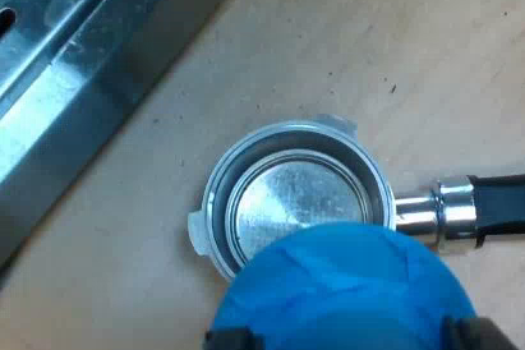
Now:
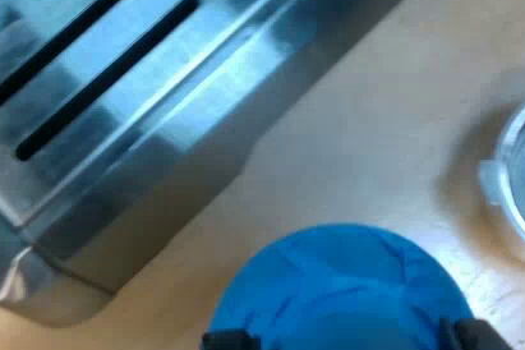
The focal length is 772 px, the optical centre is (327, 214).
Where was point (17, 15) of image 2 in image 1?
out of view
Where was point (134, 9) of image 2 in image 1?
out of view
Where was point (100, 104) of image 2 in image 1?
out of view
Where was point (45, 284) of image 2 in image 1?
out of view
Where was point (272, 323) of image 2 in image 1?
moved
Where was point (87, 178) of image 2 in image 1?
out of view
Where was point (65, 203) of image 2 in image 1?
out of view
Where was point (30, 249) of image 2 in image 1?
out of view
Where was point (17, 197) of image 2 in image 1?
out of view
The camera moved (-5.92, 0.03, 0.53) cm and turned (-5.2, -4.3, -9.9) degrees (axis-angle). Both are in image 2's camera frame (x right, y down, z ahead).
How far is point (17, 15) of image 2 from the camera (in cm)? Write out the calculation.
Same point in image 1: out of view, so can't triangulate
Estimated depth ≈ 21.1 cm
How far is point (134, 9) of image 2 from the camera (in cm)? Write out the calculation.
Same point in image 1: out of view, so can't triangulate
Estimated depth ≈ 21.3 cm
